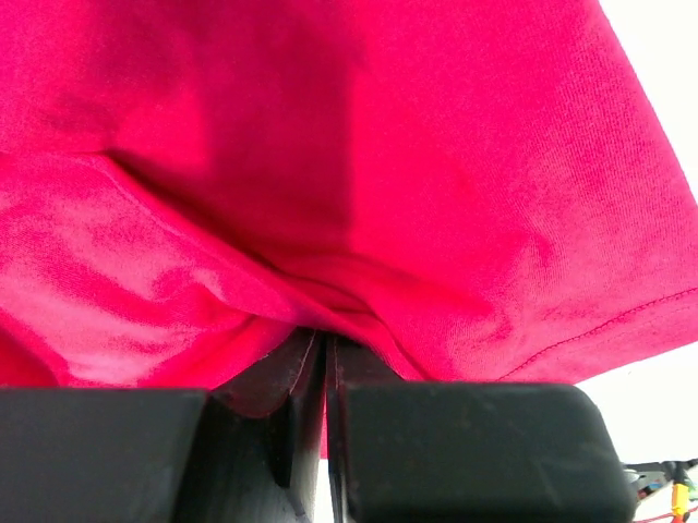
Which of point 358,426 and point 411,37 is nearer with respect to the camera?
point 358,426

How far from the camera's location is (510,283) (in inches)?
5.00

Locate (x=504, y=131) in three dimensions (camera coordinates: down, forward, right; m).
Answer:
(-0.033, 0.103, 0.039)

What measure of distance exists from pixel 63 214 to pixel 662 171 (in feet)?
0.520

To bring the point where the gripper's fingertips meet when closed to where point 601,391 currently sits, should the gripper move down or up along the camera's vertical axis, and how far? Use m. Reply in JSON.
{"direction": "down", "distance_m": 0.042}

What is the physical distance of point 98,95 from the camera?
0.095 metres

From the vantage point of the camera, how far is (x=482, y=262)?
125 millimetres

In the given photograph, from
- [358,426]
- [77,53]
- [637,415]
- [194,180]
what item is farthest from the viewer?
[637,415]

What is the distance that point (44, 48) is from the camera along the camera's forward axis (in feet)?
0.285

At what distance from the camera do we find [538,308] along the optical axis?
0.136 meters

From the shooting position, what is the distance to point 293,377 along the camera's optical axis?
8.5 centimetres

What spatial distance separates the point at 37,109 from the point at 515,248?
0.125 m

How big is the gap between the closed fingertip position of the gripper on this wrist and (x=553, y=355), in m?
0.084

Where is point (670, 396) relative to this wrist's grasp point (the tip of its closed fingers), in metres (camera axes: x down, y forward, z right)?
(0.046, 0.058, 0.165)

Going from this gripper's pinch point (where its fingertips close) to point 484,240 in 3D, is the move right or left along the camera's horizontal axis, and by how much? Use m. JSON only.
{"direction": "right", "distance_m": 0.045}

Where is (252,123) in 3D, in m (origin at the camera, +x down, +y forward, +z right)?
(-0.035, 0.103, -0.022)

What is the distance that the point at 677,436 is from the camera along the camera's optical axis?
0.243 metres

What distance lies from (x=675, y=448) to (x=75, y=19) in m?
0.346

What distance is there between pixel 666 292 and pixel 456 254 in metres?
0.073

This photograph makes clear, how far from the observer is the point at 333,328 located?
0.116 meters

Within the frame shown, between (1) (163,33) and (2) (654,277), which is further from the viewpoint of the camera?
(2) (654,277)

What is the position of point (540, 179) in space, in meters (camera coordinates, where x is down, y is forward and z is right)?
(-0.023, 0.110, 0.051)

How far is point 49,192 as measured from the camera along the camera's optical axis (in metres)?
0.109

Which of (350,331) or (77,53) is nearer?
(77,53)

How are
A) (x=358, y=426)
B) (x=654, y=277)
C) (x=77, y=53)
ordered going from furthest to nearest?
(x=654, y=277)
(x=77, y=53)
(x=358, y=426)

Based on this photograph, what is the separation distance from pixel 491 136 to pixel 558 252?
4.3 cm

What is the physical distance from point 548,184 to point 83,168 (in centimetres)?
11.9
